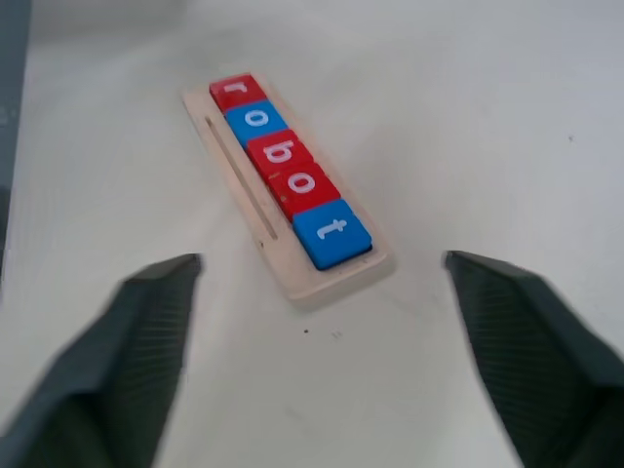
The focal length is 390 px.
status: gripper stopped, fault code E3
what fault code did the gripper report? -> E3
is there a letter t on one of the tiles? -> yes, there is
Depth reading at the tray @ (292, 277)? -> 0.188 m
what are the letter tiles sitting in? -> the letter tiles are sitting in a pale beige tray.
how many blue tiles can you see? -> two
Can you tell how far the spot at pixel (441, 228) is from the camera? -> 0.204 m
